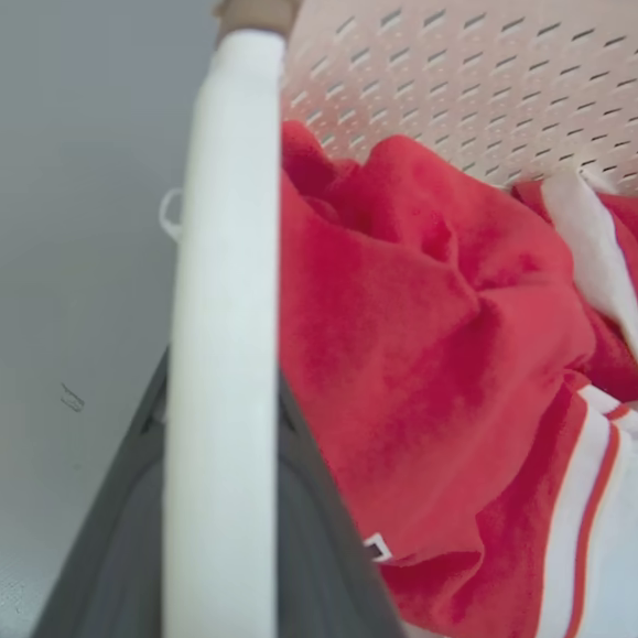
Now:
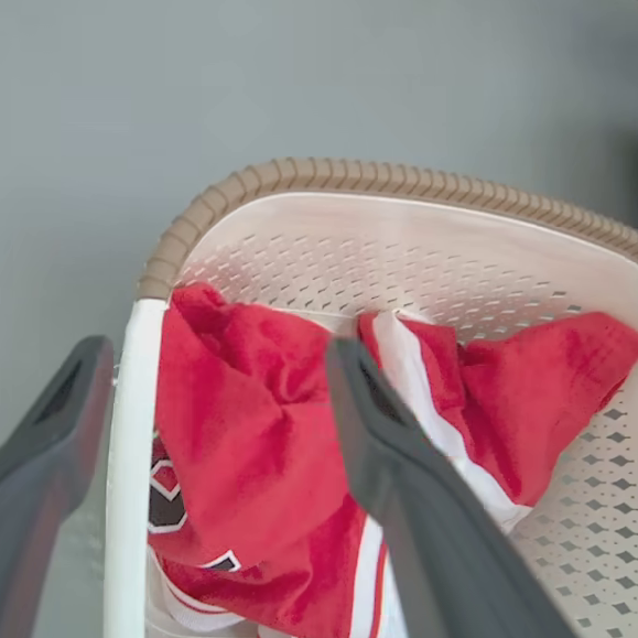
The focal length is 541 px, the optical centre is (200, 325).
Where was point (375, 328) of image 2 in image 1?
[547, 199]
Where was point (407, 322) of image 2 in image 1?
[593, 187]
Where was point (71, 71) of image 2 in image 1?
out of view
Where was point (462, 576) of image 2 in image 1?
on the gripper
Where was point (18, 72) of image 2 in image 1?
out of view
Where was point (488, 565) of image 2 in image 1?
on the gripper
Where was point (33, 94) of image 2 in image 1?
out of view
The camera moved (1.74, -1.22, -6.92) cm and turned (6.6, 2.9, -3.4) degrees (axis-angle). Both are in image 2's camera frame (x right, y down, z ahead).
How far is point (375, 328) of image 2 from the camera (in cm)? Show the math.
In image 1: (547, 199)
Lens distortion: small
Corrected for the turn = (547, 199) rotated by (-6.6, -2.9, 3.4) degrees = (509, 285)
Parallax in x = 509 - 375 = 134 px
Pixels from centre = 509 - 200 = 309 px
Depth = (focal length * move right - pixels from centre * move ahead) / parallax = (541 * 1.74 - 309 * (-6.92)) / 134 = (941.34 - (-2138.28)) / 134 = 3079.62 / 134 = 23.0 cm
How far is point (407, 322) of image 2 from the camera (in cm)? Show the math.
In image 1: (593, 187)
Lens distortion: too large to triangulate
Depth: about 22.9 cm
